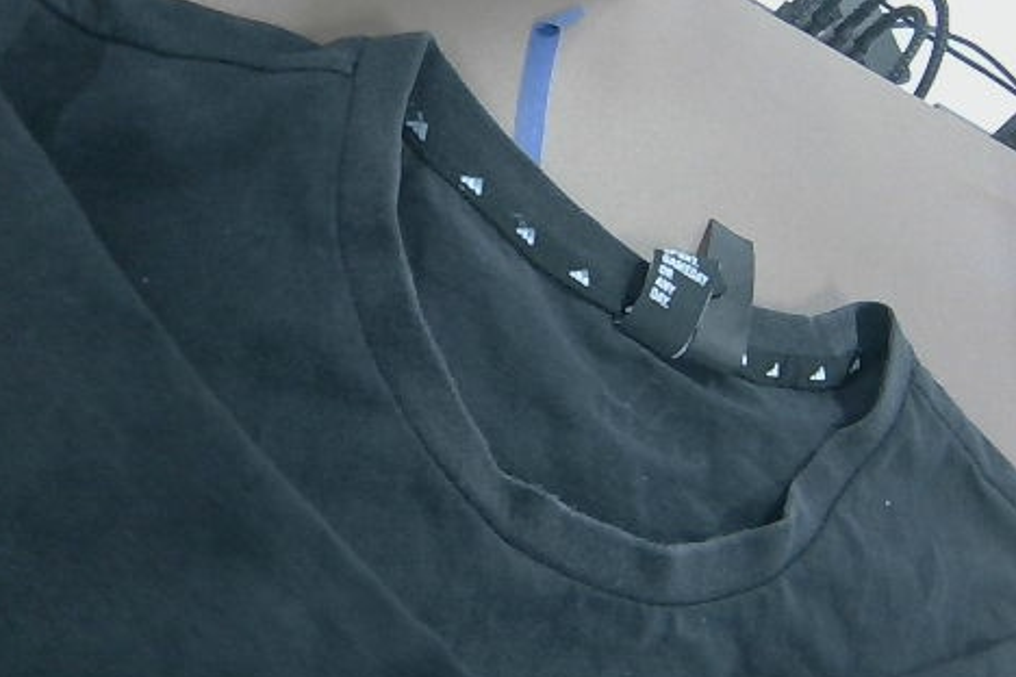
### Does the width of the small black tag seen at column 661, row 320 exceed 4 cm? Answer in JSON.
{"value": false}

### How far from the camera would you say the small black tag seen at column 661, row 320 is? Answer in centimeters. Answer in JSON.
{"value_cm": 28.5}

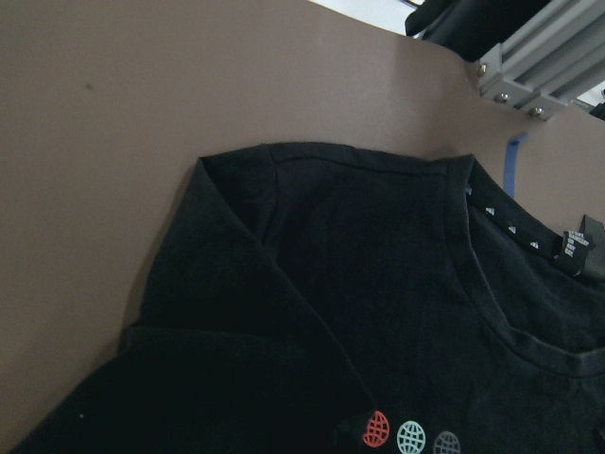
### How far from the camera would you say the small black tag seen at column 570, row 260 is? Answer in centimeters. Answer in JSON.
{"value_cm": 30.4}

